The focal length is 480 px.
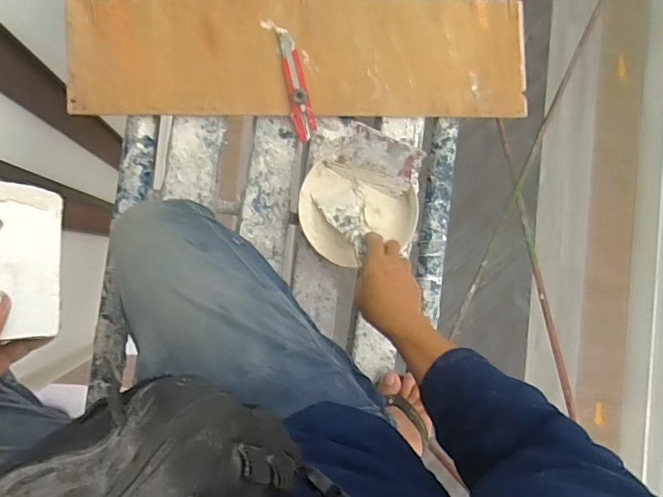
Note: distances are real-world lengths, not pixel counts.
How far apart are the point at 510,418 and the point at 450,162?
47.8 cm

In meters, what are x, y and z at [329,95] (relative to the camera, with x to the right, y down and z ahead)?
(-0.004, -0.233, 0.734)

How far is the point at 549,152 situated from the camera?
2.525 meters

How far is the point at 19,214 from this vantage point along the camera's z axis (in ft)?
1.193

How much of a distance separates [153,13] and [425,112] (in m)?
0.424

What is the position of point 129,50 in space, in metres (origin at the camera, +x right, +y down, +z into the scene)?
(-0.284, -0.279, 0.682)

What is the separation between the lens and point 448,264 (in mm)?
2663

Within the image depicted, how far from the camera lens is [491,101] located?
0.769 meters

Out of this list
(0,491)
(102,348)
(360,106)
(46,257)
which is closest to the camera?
(0,491)

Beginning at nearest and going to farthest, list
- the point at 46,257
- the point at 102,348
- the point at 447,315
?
the point at 46,257
the point at 102,348
the point at 447,315

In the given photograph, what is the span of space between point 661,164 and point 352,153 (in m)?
2.404

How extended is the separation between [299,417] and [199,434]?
0.235 metres

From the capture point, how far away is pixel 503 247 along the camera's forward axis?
217.4 cm

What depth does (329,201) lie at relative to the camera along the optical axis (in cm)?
71.9

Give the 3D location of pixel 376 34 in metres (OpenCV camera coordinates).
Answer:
(0.069, -0.326, 0.739)

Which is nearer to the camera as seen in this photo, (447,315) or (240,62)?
(240,62)

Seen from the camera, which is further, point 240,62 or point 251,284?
point 240,62

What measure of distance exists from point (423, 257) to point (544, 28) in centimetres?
229.1

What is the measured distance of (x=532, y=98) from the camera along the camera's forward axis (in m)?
2.541

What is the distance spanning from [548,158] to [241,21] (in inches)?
86.92

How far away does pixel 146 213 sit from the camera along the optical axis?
0.582m

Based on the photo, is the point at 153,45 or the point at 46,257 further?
the point at 153,45

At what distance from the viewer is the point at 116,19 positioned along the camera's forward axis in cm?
67.9
